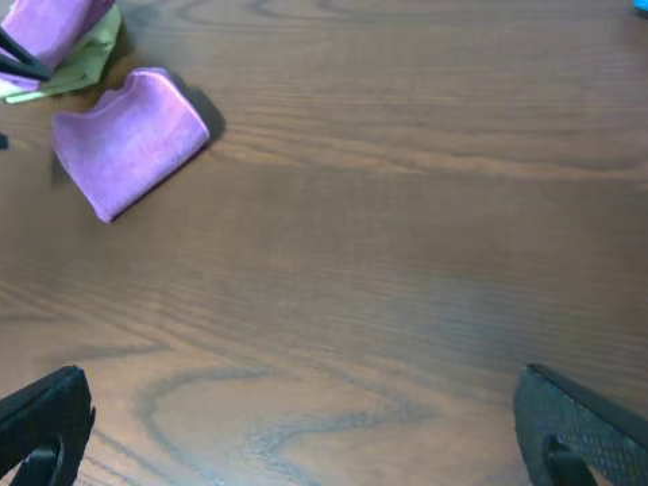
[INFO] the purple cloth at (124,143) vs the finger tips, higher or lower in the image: Higher.
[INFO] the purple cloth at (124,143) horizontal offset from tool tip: Left: 168 mm.
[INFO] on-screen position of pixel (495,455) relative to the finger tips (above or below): Below.
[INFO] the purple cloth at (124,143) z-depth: 423 mm.
